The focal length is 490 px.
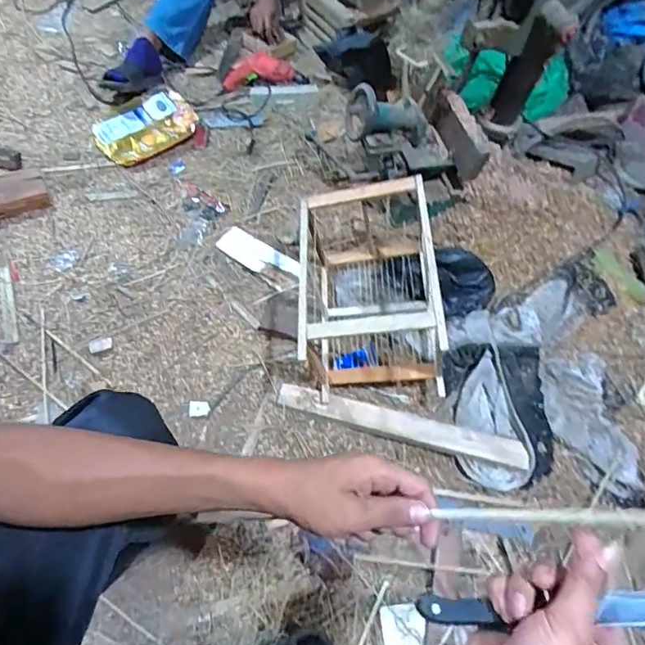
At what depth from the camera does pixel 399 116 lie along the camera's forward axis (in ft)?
3.60

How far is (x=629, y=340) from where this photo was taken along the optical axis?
3.847ft

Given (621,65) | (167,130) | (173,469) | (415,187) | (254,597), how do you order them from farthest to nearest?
(621,65)
(167,130)
(415,187)
(254,597)
(173,469)

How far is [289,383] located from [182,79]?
106.6 cm

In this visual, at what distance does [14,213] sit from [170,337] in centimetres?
51.5

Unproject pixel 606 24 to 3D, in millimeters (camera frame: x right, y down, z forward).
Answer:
(809, -873, 1554)

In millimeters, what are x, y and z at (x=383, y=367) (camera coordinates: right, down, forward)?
(108, 83, 991)

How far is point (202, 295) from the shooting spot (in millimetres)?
1107

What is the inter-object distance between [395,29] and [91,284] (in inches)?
48.30

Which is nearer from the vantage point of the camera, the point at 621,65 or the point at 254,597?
the point at 254,597

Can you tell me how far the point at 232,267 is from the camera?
3.787ft

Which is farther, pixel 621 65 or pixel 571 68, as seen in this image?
pixel 621 65

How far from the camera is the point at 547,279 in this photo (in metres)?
1.14

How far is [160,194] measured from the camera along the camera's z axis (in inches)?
48.39

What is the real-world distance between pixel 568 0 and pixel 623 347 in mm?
688

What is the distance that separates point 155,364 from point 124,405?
567 millimetres

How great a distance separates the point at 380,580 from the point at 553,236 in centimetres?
81.2

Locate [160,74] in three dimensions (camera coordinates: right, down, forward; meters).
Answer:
(-0.501, -0.766, 1.426)

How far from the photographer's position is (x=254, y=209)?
4.108 feet

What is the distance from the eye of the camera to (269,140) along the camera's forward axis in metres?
1.36

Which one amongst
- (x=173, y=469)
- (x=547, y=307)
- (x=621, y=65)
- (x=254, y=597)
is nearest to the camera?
(x=173, y=469)

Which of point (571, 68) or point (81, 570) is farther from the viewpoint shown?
point (571, 68)

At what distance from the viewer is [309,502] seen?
38.4cm
